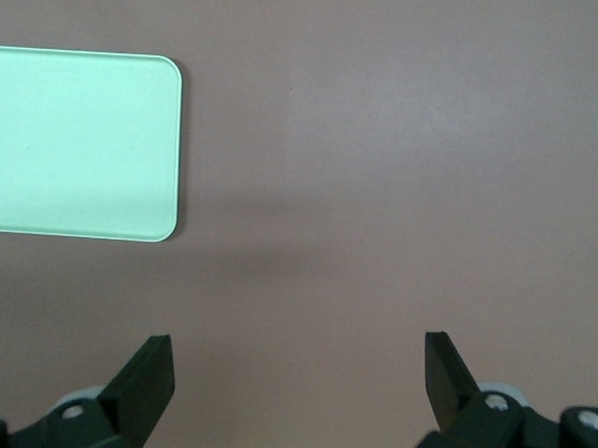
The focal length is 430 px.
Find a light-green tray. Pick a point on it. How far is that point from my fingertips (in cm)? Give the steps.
Where the fingertips would meet: at (299, 339), depth ≈ 16.4 cm
Light-green tray: at (74, 131), depth ≈ 61.3 cm
Ahead = object depth - fingertip depth = 61.3 - 16.4 = 44.9 cm
Right of the fingertips ≈ -35.3 cm
Down from the fingertips ≈ -13.5 cm
Distance = √(ahead² + right² + down²) = √(44.9² + (-35.3)² + (-13.5)²) = 58.7 cm
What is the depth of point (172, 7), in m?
0.599
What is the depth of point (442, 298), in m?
0.624
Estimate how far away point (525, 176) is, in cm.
60.7
